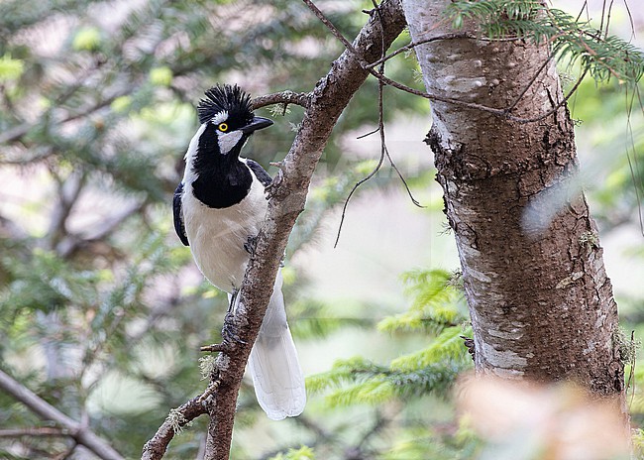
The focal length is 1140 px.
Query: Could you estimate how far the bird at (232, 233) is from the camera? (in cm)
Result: It's roughly 113.1 cm from the lens.
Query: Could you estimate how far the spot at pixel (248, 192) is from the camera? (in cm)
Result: It's roughly 111.9 cm from the lens.
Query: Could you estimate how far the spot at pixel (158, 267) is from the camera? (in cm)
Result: It's roughly 133.5 cm from the lens.
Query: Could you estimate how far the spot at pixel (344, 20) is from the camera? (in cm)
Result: It's roughly 145.4 cm from the lens.
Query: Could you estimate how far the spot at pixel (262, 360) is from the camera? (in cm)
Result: It's roughly 116.0 cm from the lens.
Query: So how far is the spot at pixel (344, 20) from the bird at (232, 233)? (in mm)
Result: It comes to 439 mm.
